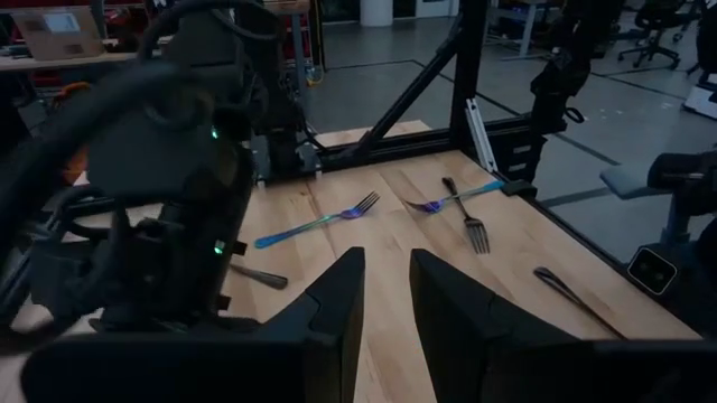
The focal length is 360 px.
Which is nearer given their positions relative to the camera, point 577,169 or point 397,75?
point 577,169

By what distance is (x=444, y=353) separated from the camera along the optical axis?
78 mm

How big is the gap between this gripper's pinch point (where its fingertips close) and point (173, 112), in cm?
14.5

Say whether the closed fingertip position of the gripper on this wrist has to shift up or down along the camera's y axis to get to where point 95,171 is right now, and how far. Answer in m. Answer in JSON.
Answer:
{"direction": "up", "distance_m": 0.035}

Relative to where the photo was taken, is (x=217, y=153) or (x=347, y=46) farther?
(x=347, y=46)

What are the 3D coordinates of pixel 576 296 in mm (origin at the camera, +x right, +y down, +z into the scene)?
(258, 109, 430)

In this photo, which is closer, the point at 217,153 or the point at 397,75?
the point at 217,153

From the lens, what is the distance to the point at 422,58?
15.186 ft

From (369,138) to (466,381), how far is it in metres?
0.662

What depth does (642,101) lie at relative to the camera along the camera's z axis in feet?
11.390

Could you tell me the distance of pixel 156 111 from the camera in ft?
0.597

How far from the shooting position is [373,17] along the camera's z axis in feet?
19.103

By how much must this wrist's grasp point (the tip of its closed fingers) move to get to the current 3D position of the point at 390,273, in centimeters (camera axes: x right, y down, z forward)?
(2.8, 7.0, 36.4)

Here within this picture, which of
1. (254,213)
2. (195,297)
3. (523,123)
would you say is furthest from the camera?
(523,123)

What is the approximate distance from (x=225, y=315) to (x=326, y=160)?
366 mm

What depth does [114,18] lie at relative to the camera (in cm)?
231.0

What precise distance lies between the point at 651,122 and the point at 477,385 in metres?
3.934

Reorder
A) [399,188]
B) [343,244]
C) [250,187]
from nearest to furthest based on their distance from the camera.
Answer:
[250,187]
[343,244]
[399,188]

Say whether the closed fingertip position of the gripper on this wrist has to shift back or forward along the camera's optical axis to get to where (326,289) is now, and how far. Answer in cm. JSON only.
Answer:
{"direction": "back", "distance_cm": 3.3}

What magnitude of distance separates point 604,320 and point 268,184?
54.7 cm

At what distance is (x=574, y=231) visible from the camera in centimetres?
53.6

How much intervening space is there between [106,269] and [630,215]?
2.391 m

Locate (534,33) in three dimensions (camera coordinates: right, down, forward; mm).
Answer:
(2352, -2325, 4857)

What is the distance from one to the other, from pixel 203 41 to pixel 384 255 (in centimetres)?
33.6

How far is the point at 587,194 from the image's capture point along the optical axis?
2155 millimetres

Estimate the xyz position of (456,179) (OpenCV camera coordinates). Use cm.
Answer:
(17.7, -4.7, 67.1)

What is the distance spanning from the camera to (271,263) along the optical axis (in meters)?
0.494
